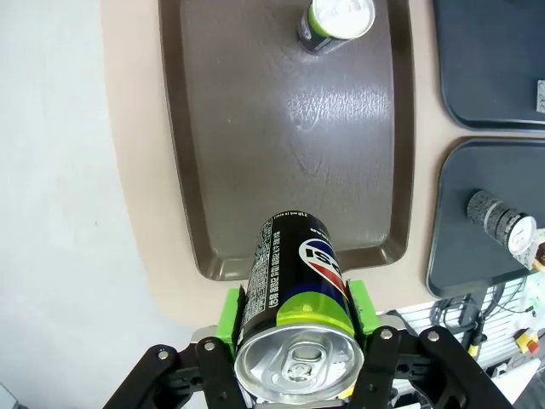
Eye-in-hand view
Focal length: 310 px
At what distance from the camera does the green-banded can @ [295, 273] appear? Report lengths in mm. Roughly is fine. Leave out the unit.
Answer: 138
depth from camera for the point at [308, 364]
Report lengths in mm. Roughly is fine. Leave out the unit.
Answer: 112
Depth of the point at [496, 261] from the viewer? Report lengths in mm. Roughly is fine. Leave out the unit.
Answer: 447
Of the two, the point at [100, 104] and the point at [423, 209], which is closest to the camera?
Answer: point at [100, 104]
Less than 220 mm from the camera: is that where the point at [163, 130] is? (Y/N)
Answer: N
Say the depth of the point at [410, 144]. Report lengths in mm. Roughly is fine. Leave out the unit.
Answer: 350
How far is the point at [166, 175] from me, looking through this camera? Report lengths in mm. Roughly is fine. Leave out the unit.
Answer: 380
